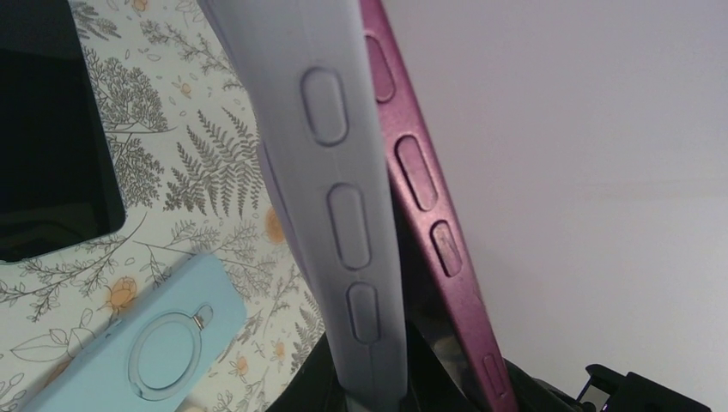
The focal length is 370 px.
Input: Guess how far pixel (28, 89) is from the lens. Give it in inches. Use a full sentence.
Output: From the viewpoint of this photo, pixel (28, 89) is 7.7 inches away.
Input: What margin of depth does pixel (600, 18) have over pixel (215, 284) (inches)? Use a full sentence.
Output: The front-to-back separation from pixel (215, 284) back to pixel (600, 18) is 10.1 inches.
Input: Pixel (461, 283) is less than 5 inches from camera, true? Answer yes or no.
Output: yes
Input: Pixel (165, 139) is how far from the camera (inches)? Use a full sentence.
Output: The range from the camera to pixel (165, 139) is 10.9 inches.
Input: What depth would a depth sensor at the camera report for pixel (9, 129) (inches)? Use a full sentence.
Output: Pixel (9, 129) is at a depth of 7.4 inches.
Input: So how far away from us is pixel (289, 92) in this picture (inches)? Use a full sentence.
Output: From the lens, pixel (289, 92) is about 1.7 inches away.
